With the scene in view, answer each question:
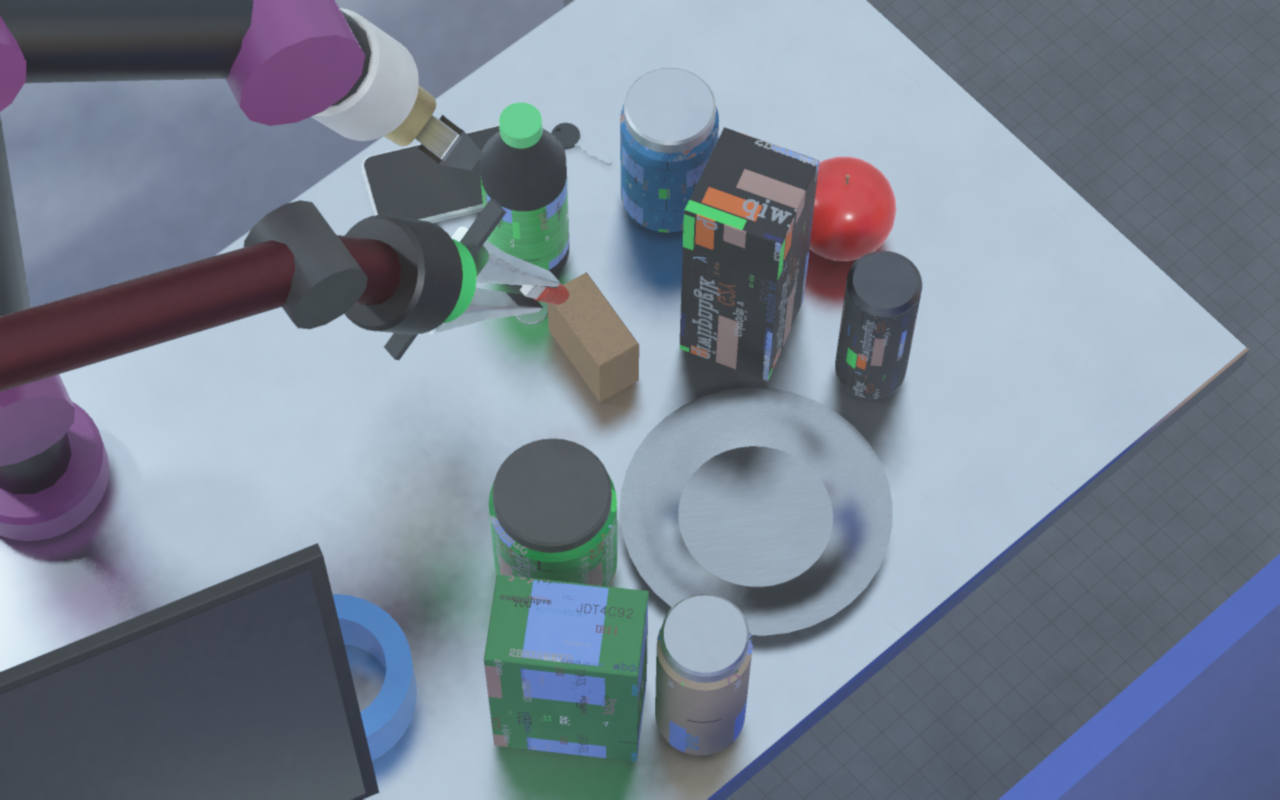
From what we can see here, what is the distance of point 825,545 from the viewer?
6.607ft

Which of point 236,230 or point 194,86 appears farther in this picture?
point 236,230

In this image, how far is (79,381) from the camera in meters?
2.076

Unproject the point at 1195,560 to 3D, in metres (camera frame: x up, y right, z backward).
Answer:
(-0.171, 0.591, -2.992)

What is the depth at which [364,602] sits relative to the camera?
194.4 cm

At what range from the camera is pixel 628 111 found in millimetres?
2035

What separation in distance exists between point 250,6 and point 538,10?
111.6 centimetres

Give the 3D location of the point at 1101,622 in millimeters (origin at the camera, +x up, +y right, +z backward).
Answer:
(-234, 485, -2959)

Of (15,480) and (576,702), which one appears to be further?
(15,480)

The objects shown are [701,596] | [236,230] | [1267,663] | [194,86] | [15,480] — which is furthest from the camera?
[236,230]

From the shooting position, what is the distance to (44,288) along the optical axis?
2480 mm

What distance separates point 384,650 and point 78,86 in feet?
2.072

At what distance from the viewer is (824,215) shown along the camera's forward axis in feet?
6.791

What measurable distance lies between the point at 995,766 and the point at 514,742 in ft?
3.478

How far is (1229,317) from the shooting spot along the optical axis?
3.127 meters

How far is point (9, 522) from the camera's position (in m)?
1.989

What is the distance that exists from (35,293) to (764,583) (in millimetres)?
813

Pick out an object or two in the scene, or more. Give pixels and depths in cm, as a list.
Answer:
- plug [546,293]: 194.4 cm
- bottle [528,188]: 199.9 cm
